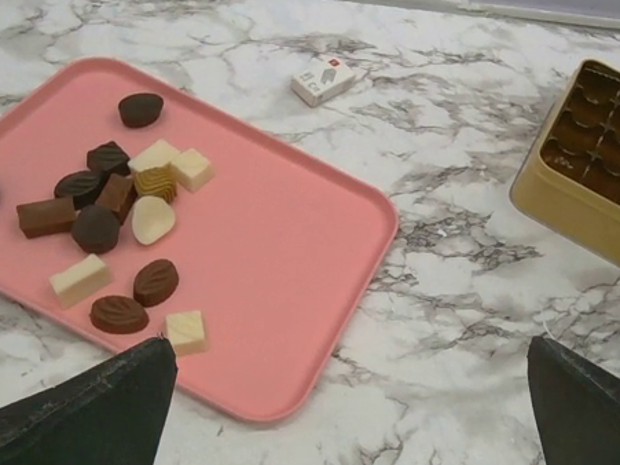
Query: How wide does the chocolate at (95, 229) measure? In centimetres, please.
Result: 3.1
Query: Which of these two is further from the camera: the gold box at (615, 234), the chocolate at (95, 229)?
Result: gold box
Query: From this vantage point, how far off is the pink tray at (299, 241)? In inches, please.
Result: 18.3
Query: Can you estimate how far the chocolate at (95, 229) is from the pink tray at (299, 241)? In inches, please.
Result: 5.7
